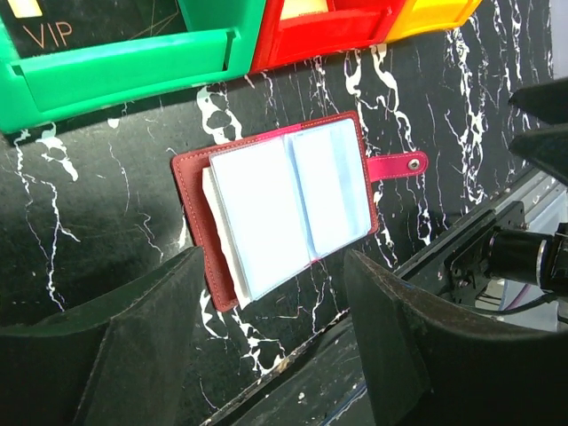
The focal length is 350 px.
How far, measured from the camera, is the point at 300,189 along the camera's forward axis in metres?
0.246

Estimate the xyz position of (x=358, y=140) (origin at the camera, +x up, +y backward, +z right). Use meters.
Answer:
(0.060, -0.278, 0.064)

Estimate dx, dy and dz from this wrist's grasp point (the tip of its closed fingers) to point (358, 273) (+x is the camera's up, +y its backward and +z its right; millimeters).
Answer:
(-3, 25, 31)

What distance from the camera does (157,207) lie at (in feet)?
0.660

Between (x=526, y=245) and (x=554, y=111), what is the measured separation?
20.1 centimetres

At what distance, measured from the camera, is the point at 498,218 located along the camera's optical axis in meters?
0.448

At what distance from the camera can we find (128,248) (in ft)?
0.635

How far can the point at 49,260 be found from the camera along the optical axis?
0.172 metres

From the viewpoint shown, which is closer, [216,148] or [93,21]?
[93,21]

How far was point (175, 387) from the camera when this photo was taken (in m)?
0.109

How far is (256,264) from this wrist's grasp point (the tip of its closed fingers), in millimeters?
73

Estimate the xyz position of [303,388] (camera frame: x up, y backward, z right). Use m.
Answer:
(-0.142, -0.284, 0.022)

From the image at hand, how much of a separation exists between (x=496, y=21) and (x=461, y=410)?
498 mm

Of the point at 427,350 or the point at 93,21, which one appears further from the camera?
the point at 93,21

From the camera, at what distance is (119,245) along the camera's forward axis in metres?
0.191

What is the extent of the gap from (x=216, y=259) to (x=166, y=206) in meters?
0.046

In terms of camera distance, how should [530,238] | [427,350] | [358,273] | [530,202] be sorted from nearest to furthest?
[427,350], [358,273], [530,238], [530,202]

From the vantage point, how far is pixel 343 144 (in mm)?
268

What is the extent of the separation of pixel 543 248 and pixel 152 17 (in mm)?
432

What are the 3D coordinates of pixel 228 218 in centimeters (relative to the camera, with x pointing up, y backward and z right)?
(-0.2, -20.7, -2.9)

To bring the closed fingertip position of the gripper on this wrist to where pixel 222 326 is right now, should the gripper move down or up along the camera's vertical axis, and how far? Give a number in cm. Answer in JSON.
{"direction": "down", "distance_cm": 5.6}

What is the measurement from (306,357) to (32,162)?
0.761ft

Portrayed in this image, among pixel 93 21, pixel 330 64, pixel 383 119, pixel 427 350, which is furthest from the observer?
pixel 383 119

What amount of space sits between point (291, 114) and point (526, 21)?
0.426 meters

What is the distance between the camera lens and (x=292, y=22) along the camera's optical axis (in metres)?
0.187

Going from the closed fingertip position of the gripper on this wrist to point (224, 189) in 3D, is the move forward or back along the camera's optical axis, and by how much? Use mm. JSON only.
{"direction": "forward", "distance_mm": 56}

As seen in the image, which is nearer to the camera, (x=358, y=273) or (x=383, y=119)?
(x=358, y=273)
